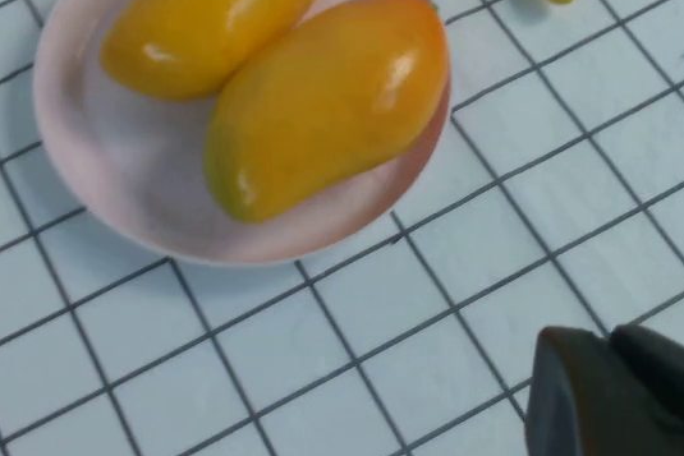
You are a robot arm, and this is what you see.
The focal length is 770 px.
relative to the mango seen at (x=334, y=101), is the pink plate seen at (x=123, y=148) left or right in the picture?
Answer:
left
Given a maximum jaw aperture of 20 centimetres, is the mango too wide to be grasped between the jaws? Write 1 for yes and 0 for no.
Answer:
0
